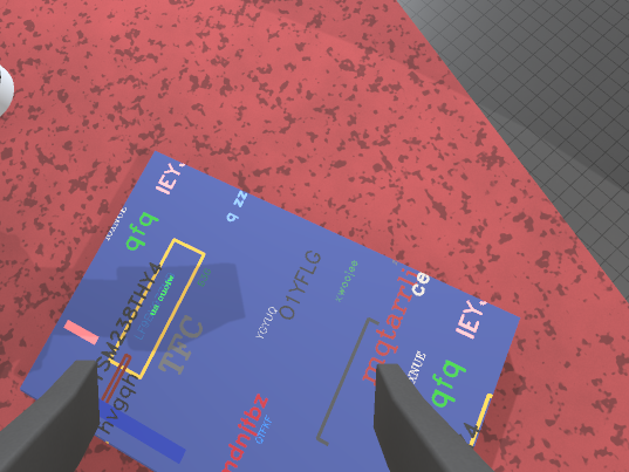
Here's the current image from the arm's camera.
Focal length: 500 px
Say which of the spot at 325,295 and the spot at 566,353 is closer to the gripper's fingertips. The spot at 325,295 — that one's closer.
Which way is the book from the fingertips, left or right, and how far? About 0.3 inches to the right, I think.
Would the gripper still be short of the book after advancing 1.9 inches in the direction it points? Yes or no? yes
